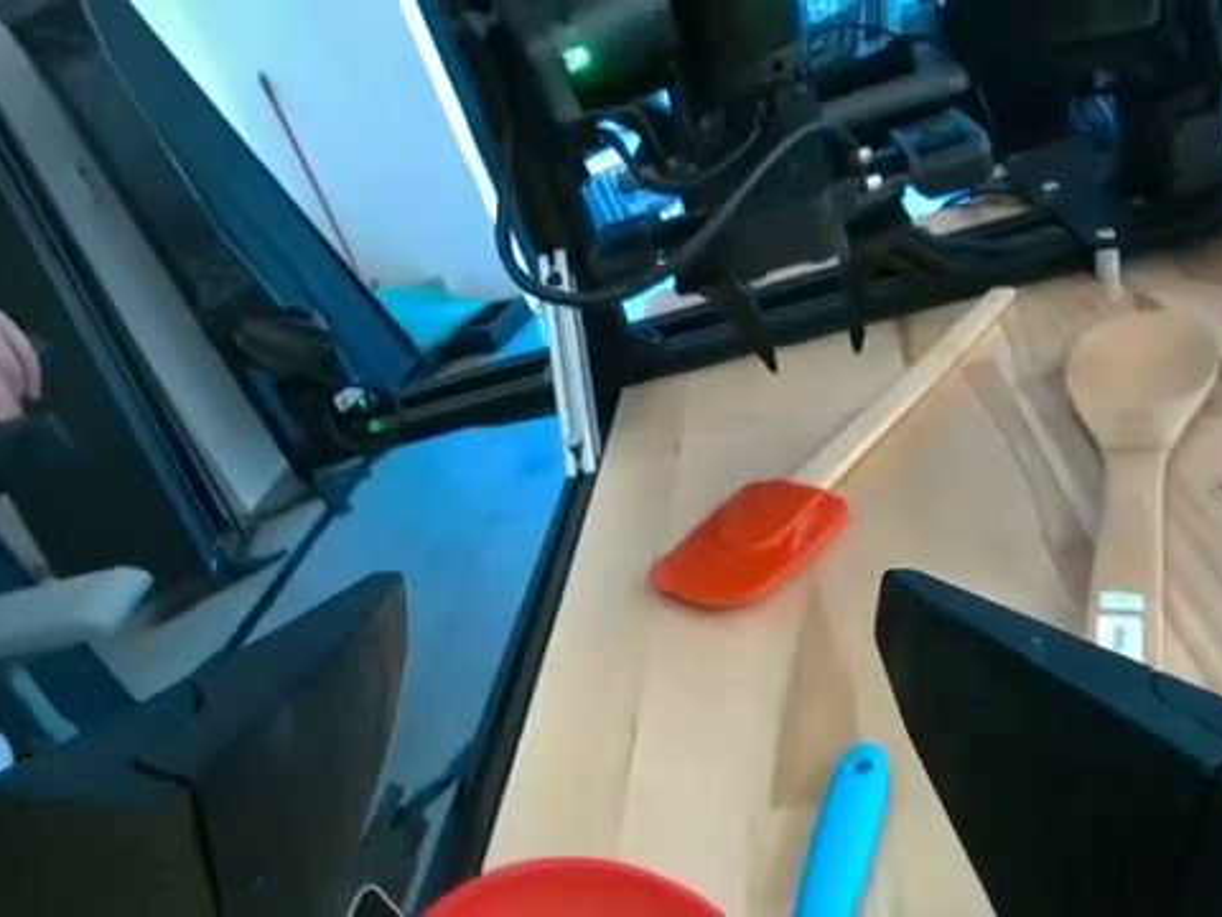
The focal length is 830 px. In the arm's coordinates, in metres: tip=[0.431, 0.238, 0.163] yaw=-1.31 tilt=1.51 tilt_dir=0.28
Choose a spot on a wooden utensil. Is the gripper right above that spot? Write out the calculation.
Wooden utensil: at (775, 523)
Spot straight below the gripper: below the image
Offset right in the image ≈ 0.028 m
Offset up in the image ≈ 0.239 m
Image right, in the arm's axes = (cos(yaw), sin(yaw)) = (cos(-1.31), sin(-1.31)) = (0.258, -0.966)
Image up, in the arm's axes = (-sin(yaw), cos(yaw)) = (0.966, 0.258)
Move = offset right × image right + offset up × image up = 0.028 × (0.258, -0.966) + 0.239 × (0.966, 0.258) = (0.238, 0.035) m
Goal = tip + move = (0.431, 0.238) + (0.238, 0.035) = (0.669, 0.273) m
Length of the move = √(0.238² + 0.035²) = 0.241 m
Lined up (within 0.02 m)? 0.241 ≥ 0.02, so no
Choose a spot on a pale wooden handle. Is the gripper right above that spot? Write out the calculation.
Pale wooden handle: at (864, 431)
Spot straight below the gripper: below the image
Offset right in the image ≈ 0.089 m
Offset up in the image ≈ 0.301 m
Image right, in the arm's axes = (cos(yaw), sin(yaw)) = (cos(-1.31), sin(-1.31)) = (0.258, -0.966)
Image up, in the arm's axes = (-sin(yaw), cos(yaw)) = (0.966, 0.258)
Move = offset right × image right + offset up × image up = 0.089 × (0.258, -0.966) + 0.301 × (0.966, 0.258) = (0.314, -0.008) m
Goal = tip + move = (0.431, 0.238) + (0.314, -0.008) = (0.745, 0.230) m
Length of the move = √(0.314² + (-0.008)²) = 0.314 m
Lined up (within 0.02 m)? 0.314 ≥ 0.02, so no
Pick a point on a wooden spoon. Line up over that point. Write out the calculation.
Wooden spoon: at (1141, 365)
Spot straight below the gripper: below the image
Offset right in the image ≈ 0.216 m
Offset up in the image ≈ 0.278 m
Image right, in the arm's axes = (cos(yaw), sin(yaw)) = (cos(-1.31), sin(-1.31)) = (0.258, -0.966)
Image up, in the arm's axes = (-sin(yaw), cos(yaw)) = (0.966, 0.258)
Move = offset right × image right + offset up × image up = 0.216 × (0.258, -0.966) + 0.278 × (0.966, 0.258) = (0.324, -0.137) m
Goal = tip + move = (0.431, 0.238) + (0.324, -0.137) = (0.755, 0.101) m
Length of the move = √(0.324² + (-0.137)²) = 0.352 m
Lined up to begin with (within 0.02 m)? 0.352 ≥ 0.02, so no
